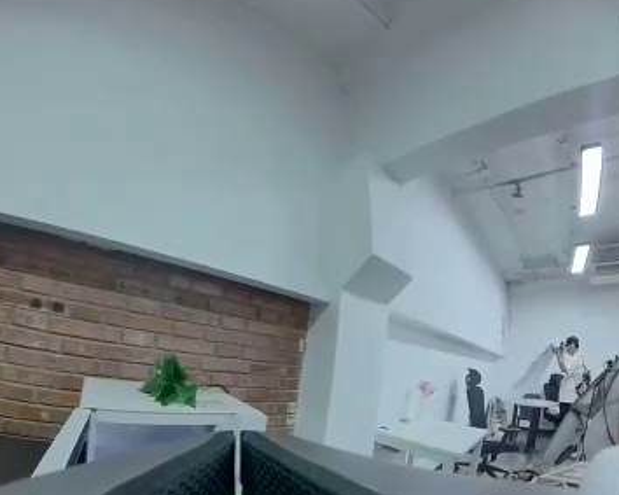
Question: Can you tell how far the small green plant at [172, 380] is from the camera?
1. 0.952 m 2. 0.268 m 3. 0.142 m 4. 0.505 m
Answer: 4

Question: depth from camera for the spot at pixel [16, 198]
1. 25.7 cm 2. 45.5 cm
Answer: 2

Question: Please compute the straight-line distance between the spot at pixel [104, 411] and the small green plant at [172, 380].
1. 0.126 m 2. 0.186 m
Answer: 2

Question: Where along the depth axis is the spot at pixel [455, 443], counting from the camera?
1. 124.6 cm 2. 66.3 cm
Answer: 1

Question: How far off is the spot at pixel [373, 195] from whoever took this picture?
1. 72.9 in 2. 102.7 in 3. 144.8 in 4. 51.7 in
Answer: 4

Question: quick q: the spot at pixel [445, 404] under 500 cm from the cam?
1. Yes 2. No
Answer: 1

